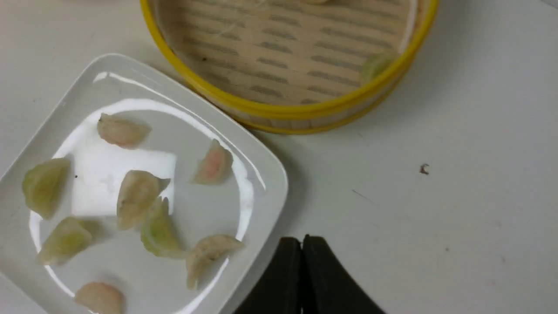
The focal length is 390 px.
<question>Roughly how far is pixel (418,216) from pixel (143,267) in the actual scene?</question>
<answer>259 millimeters</answer>
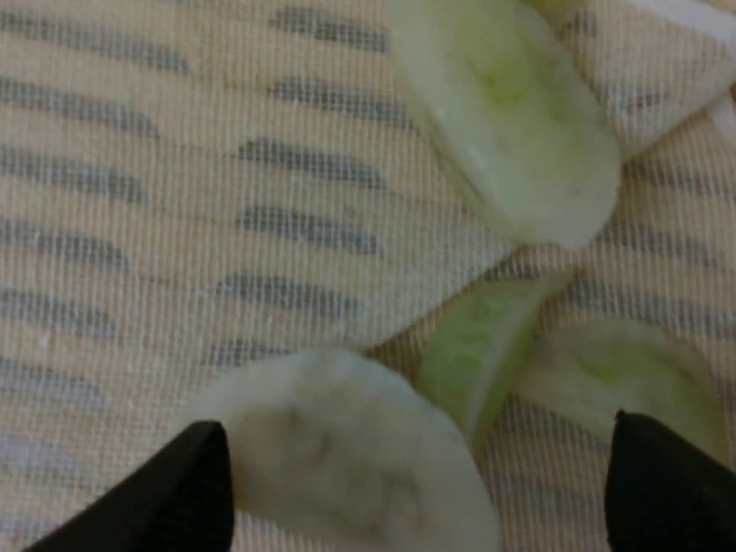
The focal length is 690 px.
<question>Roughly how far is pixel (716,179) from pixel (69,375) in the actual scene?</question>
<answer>149 millimeters</answer>
